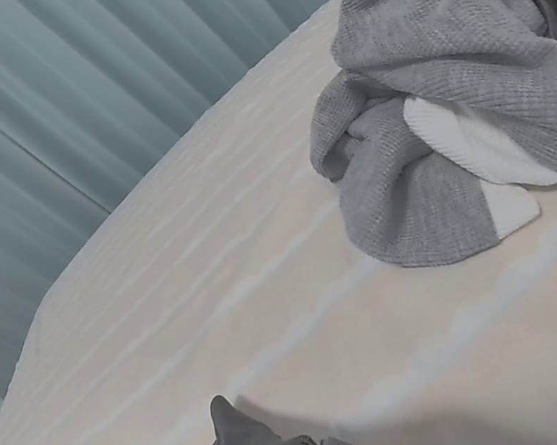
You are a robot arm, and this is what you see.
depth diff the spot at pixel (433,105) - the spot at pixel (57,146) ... -1159 millimeters
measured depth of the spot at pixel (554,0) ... 186 millimeters
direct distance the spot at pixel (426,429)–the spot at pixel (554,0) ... 278 millimeters
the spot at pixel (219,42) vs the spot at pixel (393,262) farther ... The spot at pixel (219,42)
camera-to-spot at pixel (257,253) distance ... 317 millimeters
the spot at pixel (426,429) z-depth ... 132 millimeters
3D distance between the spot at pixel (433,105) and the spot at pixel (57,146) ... 1545 millimeters
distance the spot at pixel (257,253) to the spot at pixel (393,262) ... 146 millimeters
